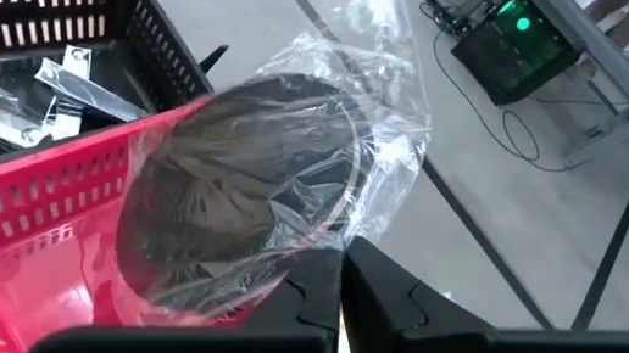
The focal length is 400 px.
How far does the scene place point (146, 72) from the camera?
0.267m

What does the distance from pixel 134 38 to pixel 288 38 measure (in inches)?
63.77

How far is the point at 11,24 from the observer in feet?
0.732

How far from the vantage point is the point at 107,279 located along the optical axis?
20.5 centimetres

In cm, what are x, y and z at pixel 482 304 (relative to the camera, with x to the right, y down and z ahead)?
(65.5, 50.4, 156.5)

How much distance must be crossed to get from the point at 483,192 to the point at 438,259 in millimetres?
546

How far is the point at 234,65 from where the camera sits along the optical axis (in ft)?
5.090

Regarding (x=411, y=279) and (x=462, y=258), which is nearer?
(x=411, y=279)

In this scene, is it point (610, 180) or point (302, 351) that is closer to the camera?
point (302, 351)

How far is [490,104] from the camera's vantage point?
2416mm

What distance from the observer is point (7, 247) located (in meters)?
0.189

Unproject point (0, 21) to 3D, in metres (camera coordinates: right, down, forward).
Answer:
(-0.178, -0.088, 0.218)

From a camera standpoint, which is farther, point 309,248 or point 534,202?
point 534,202

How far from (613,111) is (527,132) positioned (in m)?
0.864

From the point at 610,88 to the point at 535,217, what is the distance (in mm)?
1419

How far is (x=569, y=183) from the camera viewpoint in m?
2.400

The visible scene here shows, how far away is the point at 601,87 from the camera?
280.3cm
